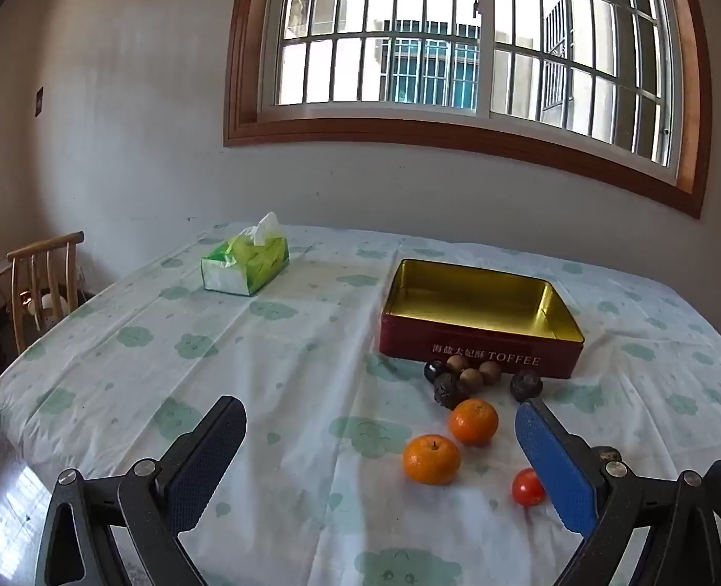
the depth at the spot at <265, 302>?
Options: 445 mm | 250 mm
445 mm
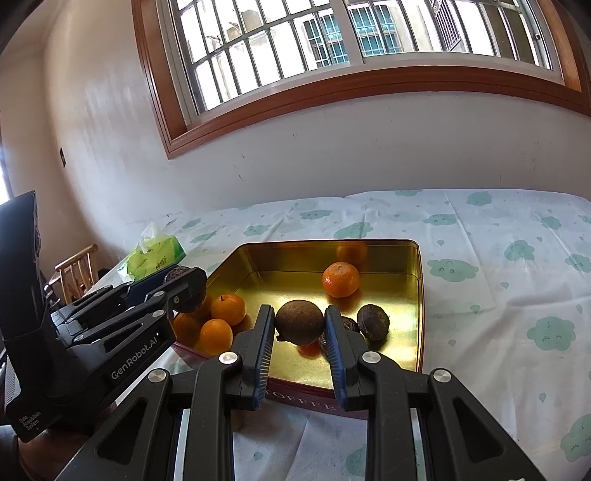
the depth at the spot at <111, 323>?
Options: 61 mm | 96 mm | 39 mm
96 mm
